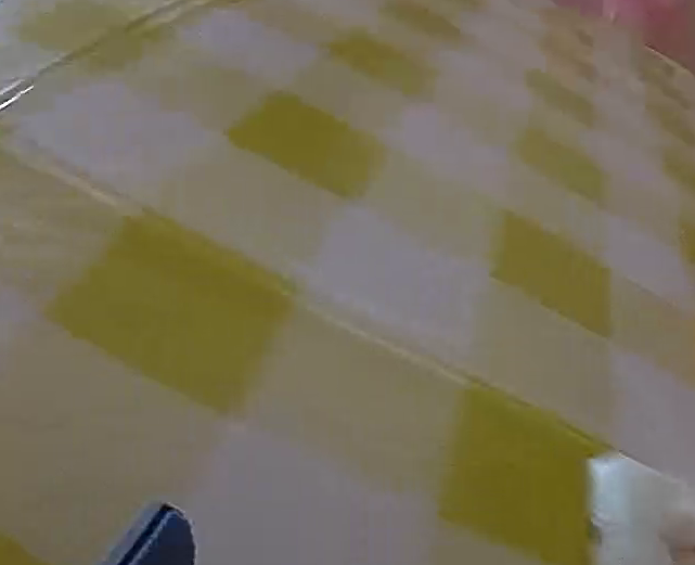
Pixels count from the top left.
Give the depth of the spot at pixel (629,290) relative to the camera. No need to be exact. 28 cm
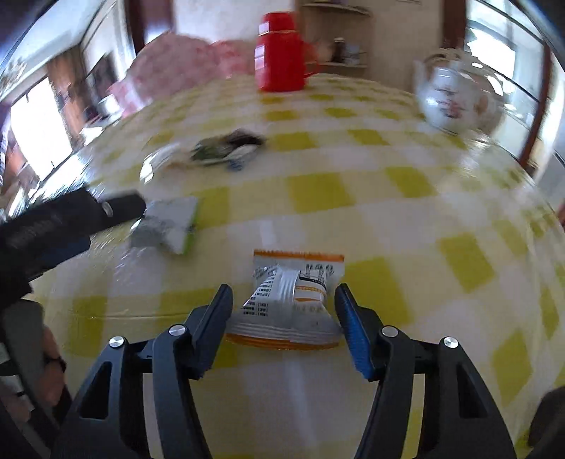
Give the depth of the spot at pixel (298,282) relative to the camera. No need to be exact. 12 cm
